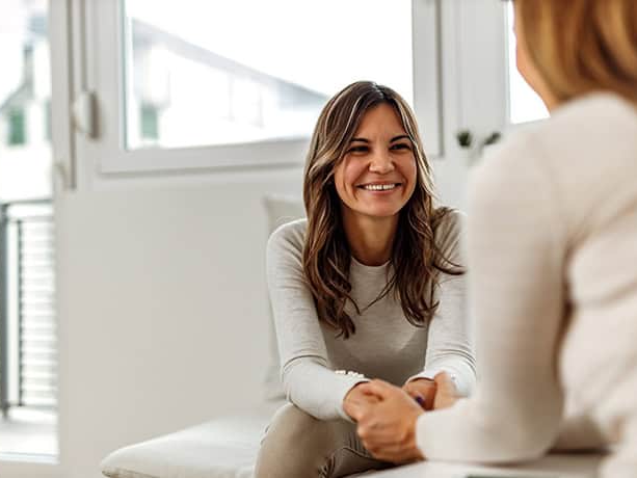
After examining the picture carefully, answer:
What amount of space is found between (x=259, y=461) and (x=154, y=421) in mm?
1448

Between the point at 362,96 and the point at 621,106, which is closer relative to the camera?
the point at 621,106

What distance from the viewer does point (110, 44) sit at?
9.76 ft

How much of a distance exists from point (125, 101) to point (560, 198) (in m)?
2.48

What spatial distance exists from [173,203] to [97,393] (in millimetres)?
702

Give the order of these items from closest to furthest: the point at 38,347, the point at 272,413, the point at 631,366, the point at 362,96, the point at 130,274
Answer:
the point at 631,366, the point at 362,96, the point at 272,413, the point at 130,274, the point at 38,347

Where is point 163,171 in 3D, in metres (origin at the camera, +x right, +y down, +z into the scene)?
(-0.50, -0.22, 2.89)

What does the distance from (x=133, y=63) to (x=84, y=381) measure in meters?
1.09

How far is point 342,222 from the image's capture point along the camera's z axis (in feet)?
5.92

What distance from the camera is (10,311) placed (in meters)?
3.90

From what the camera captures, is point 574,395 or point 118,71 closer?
point 574,395

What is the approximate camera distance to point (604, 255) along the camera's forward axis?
0.69 m

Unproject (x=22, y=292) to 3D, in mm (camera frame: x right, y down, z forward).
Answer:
(-1300, 235, 3893)

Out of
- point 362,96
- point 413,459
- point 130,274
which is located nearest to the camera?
point 413,459

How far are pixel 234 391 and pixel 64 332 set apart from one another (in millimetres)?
693

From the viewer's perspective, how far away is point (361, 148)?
68.1 inches

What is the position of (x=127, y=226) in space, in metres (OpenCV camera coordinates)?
(-0.63, -0.04, 2.93)

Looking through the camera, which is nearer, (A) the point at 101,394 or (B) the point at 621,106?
(B) the point at 621,106

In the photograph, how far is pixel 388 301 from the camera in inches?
68.2

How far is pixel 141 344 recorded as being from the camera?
115 inches

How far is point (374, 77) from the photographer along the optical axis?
103 inches

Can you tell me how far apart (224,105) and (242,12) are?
0.30m

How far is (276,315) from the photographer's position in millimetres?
1708
